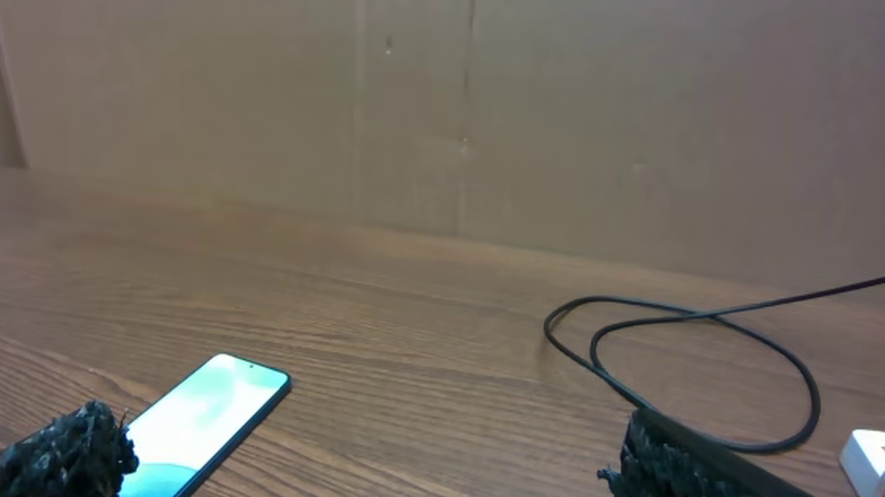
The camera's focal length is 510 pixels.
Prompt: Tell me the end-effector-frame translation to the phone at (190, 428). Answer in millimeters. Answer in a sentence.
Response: Go 127 millimetres to the left, 182 millimetres down and 187 millimetres forward.

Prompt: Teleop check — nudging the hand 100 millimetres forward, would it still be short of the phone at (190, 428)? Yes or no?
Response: Yes

